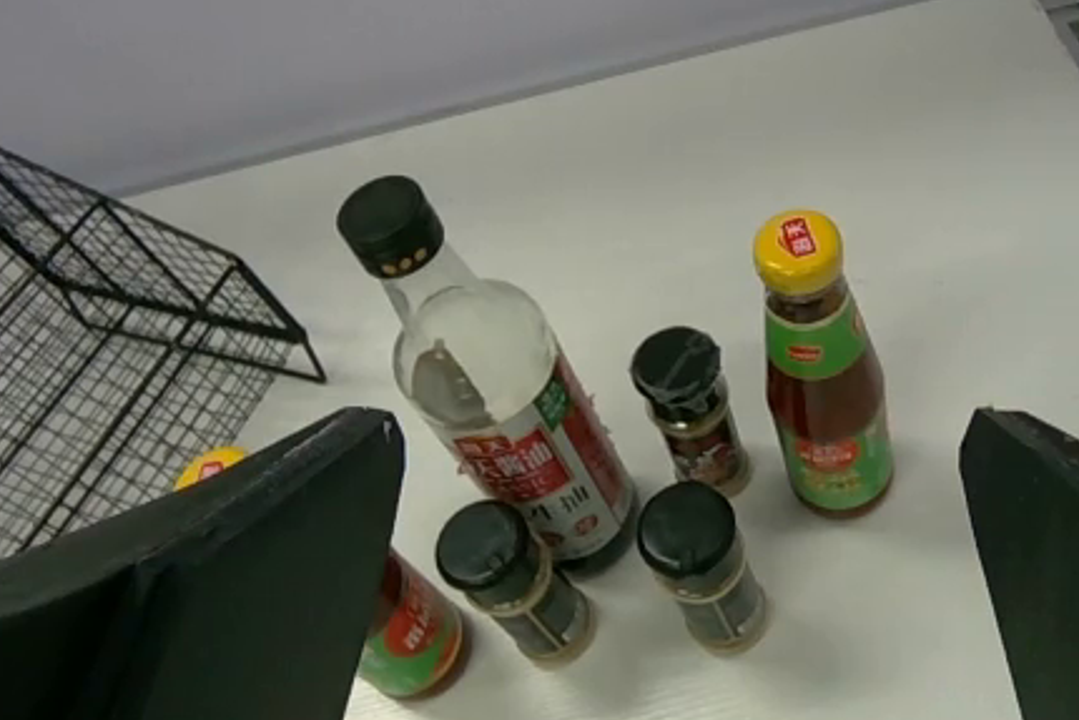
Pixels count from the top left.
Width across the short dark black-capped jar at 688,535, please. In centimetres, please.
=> About 3 centimetres.
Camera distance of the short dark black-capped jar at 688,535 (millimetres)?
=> That's 394 millimetres.
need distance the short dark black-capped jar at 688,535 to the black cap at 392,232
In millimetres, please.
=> Best guess: 167 millimetres.
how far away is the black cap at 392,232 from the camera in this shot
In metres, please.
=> Somewhere near 0.33 metres.
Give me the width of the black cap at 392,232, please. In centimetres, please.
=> Approximately 3 centimetres.
